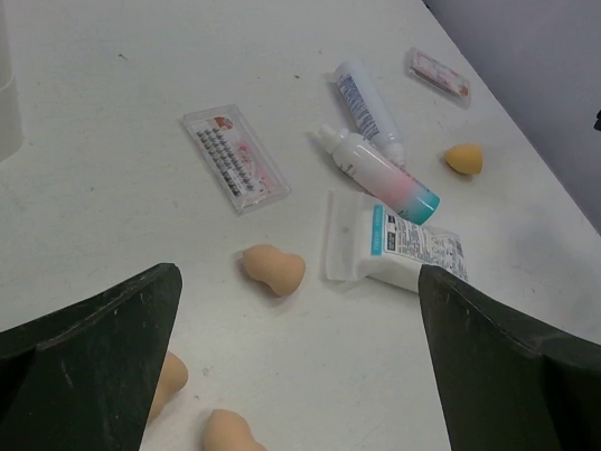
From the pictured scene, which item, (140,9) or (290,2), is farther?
(290,2)

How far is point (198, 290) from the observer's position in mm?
375

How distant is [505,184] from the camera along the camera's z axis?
639 millimetres

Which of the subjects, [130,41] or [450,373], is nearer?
[450,373]

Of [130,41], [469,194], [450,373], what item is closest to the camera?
[450,373]

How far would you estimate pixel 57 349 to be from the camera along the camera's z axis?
82 mm

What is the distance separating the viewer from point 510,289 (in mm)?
536

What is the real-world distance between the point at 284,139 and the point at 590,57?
21.43 inches

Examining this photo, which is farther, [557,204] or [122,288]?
[557,204]

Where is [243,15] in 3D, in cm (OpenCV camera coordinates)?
(-7.4, -27.5, 57.2)

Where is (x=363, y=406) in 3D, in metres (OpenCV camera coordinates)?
(0.056, 0.160, 0.386)

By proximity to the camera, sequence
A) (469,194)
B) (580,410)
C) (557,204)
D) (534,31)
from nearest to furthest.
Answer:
(580,410) < (469,194) < (557,204) < (534,31)

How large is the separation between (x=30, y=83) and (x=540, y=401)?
1.522 ft

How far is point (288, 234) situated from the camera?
0.439 meters

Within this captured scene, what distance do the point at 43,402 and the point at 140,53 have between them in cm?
46.5

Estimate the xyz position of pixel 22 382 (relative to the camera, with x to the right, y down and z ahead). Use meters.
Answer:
(-0.045, 0.026, 0.072)

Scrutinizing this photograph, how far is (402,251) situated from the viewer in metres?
0.431

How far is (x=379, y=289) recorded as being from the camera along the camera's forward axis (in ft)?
1.488

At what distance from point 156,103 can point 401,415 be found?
1.260ft

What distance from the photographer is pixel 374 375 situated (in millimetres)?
404

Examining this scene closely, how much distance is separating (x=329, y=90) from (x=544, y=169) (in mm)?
398

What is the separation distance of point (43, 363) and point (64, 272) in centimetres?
29.4

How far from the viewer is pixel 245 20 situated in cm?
56.8
